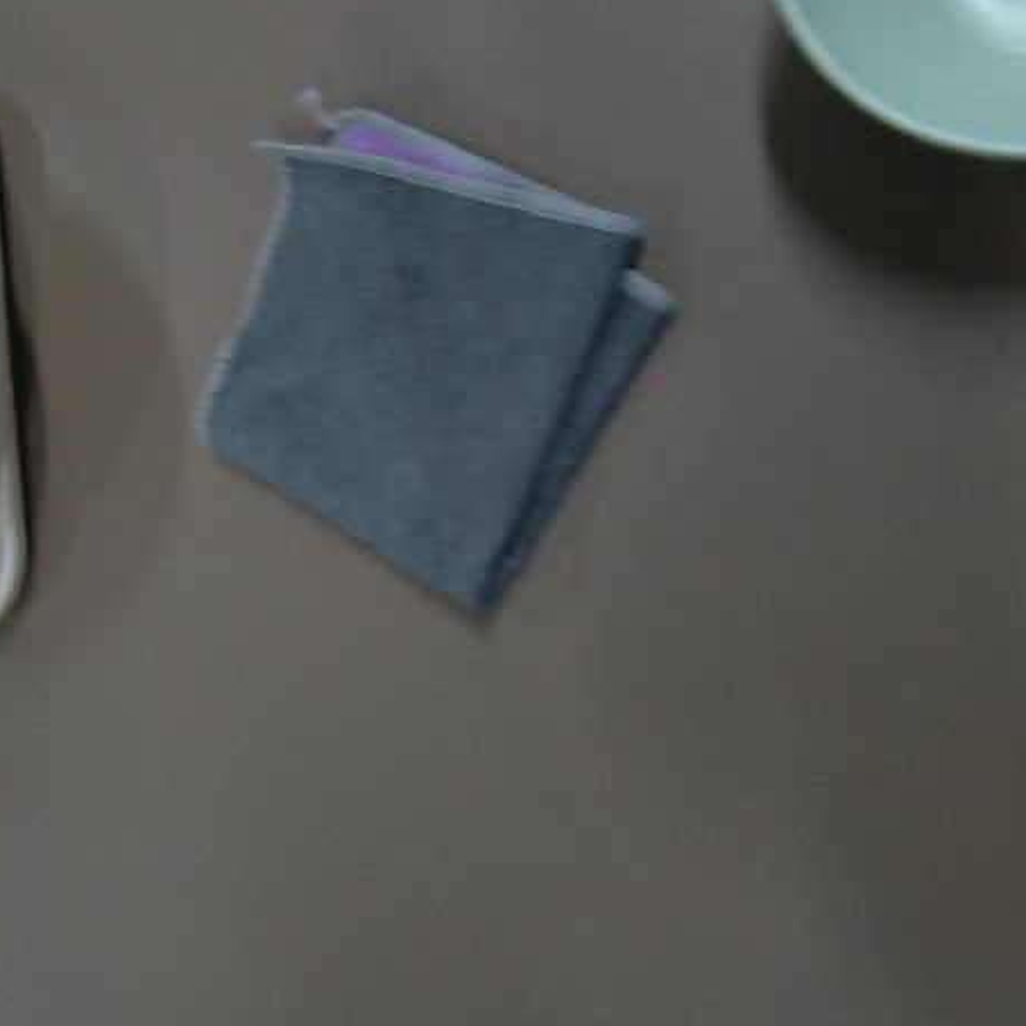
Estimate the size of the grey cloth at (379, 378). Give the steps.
Physical size ≈ 12.4 cm
Opposite edges: (305, 505), (503, 170)
Size in pixels = √((503 - 305)² + (505 - 170)²) = 389 px
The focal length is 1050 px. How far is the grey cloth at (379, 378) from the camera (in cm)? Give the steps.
Depth = focal length × physical size / size in pixels = 1050 × 12.4 / 389 = 33.5 cm
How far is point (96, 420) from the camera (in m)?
0.39
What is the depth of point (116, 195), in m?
0.38
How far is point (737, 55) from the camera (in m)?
0.30
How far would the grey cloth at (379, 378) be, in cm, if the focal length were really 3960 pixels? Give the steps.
Depth = focal length × physical size / size in pixels = 3960 × 12.4 / 389 = 126.2 cm
